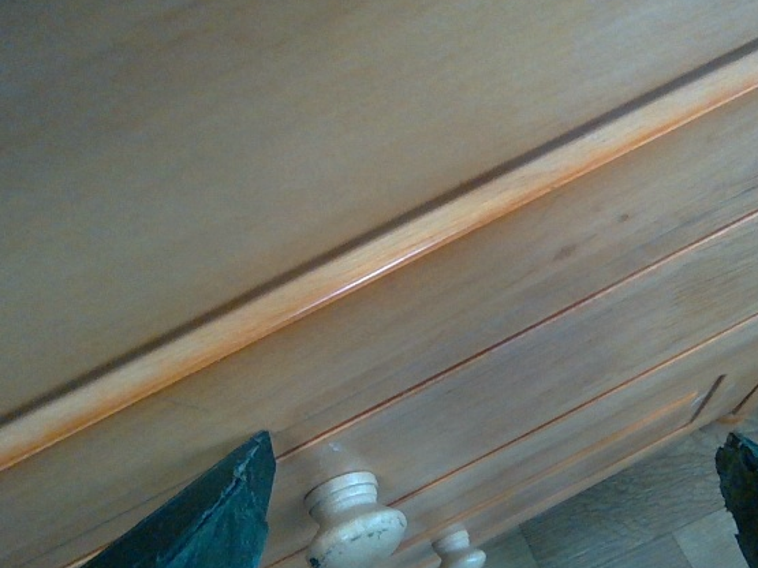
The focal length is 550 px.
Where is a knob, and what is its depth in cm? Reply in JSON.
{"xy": [359, 534], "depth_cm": 12.4}
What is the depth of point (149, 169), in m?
0.052
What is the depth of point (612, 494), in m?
0.422
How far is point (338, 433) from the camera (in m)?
0.111
